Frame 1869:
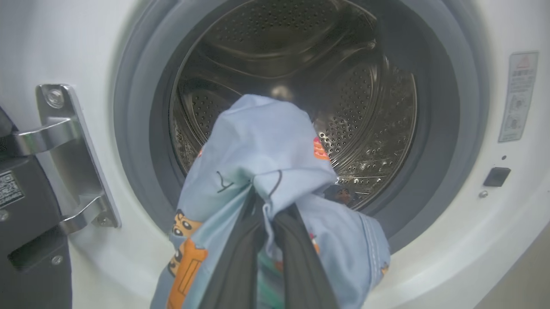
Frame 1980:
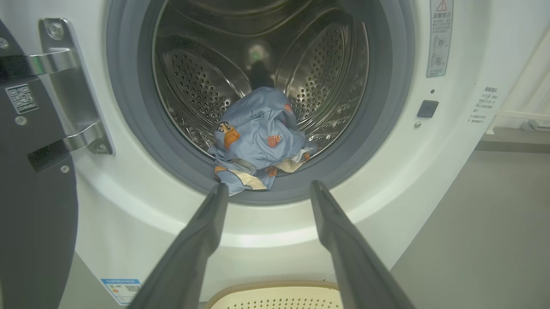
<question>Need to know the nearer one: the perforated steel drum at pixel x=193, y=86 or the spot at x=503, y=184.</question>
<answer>perforated steel drum at pixel x=193, y=86</answer>
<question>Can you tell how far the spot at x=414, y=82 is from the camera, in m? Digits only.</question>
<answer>0.25</answer>
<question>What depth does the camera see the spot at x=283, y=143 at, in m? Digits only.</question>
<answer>0.33</answer>
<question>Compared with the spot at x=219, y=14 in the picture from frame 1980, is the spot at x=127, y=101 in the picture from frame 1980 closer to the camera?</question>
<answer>Yes.</answer>
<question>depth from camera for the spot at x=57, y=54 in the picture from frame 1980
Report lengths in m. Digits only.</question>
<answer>0.18</answer>
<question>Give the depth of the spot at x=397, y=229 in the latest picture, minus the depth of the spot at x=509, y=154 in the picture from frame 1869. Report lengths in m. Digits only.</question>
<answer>0.18</answer>
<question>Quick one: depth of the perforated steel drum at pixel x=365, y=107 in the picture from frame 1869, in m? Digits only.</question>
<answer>0.55</answer>
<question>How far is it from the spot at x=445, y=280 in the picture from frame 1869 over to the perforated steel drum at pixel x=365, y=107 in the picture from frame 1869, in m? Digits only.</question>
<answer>0.41</answer>
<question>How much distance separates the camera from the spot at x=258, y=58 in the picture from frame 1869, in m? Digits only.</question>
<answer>0.46</answer>
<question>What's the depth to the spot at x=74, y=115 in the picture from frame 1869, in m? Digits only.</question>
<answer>0.16</answer>
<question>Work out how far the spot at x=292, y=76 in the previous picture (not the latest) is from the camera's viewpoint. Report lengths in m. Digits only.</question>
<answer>0.49</answer>
